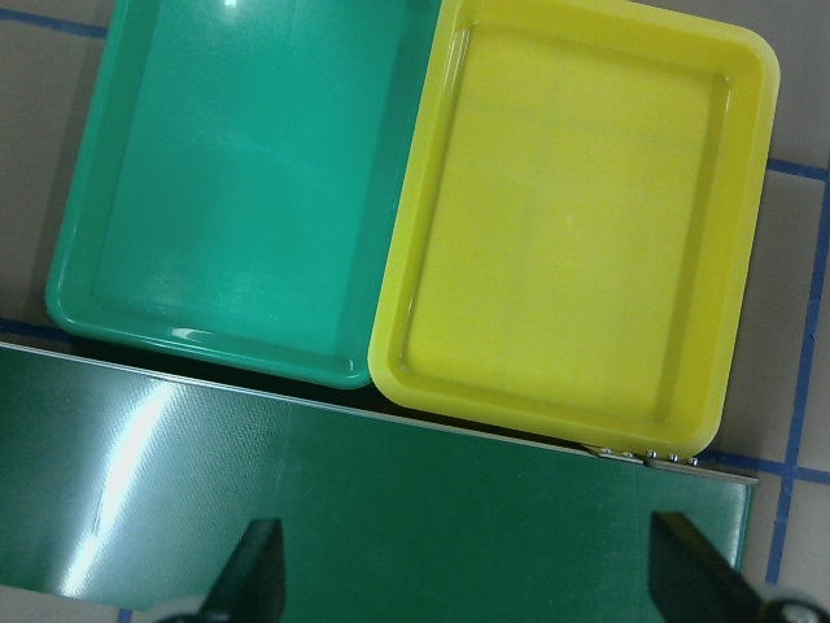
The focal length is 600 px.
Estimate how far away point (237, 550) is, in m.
0.128
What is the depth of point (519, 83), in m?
0.474
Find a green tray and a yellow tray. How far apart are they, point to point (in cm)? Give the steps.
Green tray: at (235, 182), depth ≈ 46.6 cm
Yellow tray: at (571, 234), depth ≈ 47.0 cm
Difference across the image ≈ 26.3 cm
Depth difference = 47.0 - 46.6 = 0.4 cm
Distance = √(difference across the image² + depth difference²) = √(26.3² + 0.4²) = 26.3 cm
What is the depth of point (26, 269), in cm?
46.1
